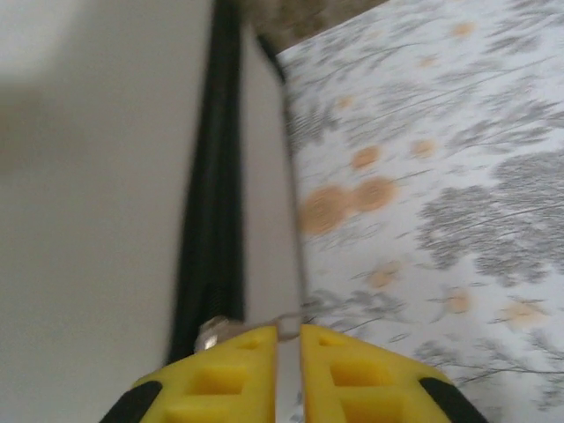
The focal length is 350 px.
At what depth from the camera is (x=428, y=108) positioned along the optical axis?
0.896 ft

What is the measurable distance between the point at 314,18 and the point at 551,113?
12.63 inches

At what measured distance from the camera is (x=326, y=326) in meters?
0.22

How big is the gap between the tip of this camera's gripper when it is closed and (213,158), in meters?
0.13

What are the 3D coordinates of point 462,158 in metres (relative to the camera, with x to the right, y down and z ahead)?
(0.122, -0.036, 0.235)

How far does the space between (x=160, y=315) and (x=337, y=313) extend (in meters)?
0.12

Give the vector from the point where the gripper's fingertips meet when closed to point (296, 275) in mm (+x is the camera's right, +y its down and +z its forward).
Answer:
(7, 10, 153)

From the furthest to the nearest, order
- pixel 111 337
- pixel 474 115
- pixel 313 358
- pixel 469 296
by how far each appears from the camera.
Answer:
pixel 474 115 > pixel 469 296 > pixel 111 337 > pixel 313 358

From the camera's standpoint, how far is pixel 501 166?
0.22 m

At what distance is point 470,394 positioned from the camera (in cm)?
16.6

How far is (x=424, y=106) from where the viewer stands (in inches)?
10.91

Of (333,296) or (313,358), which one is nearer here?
(313,358)

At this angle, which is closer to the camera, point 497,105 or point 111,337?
point 111,337

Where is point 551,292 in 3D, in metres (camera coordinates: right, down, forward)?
(0.133, 0.040, 0.170)

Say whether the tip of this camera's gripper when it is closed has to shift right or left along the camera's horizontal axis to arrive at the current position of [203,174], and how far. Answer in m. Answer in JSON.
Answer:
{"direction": "left", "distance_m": 0.045}

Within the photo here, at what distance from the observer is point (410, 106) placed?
28.5cm

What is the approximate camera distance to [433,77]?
0.29m

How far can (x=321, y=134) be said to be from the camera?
1.073 ft

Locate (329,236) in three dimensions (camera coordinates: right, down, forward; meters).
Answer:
(0.034, 0.019, 0.260)

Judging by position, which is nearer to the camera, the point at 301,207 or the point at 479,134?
the point at 479,134

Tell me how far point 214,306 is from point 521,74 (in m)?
0.26

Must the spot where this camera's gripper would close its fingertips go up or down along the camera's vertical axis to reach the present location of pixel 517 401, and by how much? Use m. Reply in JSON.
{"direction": "down", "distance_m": 0.051}

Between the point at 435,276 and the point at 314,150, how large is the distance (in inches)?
6.44

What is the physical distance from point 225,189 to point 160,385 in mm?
137

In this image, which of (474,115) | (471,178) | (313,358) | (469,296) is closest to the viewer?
(313,358)

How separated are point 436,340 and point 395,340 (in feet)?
0.07

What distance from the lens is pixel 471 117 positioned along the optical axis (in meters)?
0.25
